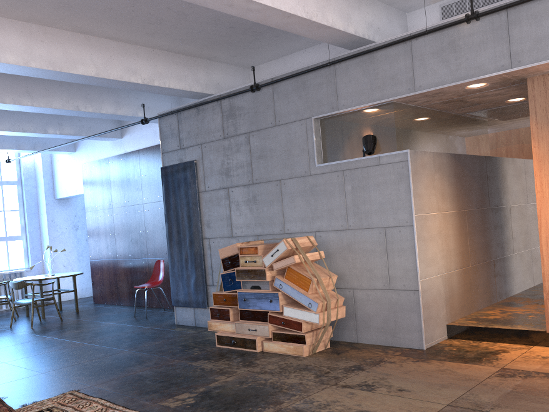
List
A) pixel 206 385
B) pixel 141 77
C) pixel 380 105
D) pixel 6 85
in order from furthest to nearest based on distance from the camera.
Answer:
pixel 6 85 > pixel 141 77 > pixel 380 105 > pixel 206 385

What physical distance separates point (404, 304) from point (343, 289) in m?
0.82

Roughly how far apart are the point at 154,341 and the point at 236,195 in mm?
2295

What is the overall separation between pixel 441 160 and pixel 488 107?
1.17 metres

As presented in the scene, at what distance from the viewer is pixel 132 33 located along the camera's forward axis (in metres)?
6.99

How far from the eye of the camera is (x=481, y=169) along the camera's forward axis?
7.25 meters

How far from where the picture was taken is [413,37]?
5691 millimetres

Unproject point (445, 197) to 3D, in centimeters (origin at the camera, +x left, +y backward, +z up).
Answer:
(-200, -643, 9)

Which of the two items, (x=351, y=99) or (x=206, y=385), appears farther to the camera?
(x=351, y=99)

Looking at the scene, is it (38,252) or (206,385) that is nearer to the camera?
(206,385)

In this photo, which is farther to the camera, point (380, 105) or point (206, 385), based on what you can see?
point (380, 105)

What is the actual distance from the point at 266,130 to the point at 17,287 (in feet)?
18.6

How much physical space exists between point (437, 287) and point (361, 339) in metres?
1.07

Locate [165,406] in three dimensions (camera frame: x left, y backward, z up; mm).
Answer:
(936, -4728, -1719)

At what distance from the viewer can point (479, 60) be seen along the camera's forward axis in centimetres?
533

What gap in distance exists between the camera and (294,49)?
814 cm

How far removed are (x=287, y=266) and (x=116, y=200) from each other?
6617 millimetres

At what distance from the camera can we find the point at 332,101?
21.5 ft

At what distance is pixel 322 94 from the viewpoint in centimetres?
664

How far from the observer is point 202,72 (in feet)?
27.0

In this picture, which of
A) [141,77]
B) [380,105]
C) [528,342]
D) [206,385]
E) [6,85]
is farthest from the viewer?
[6,85]

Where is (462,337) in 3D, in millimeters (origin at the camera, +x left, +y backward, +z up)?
(-2107, -6093, -1471)

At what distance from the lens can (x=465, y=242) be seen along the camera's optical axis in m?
6.74
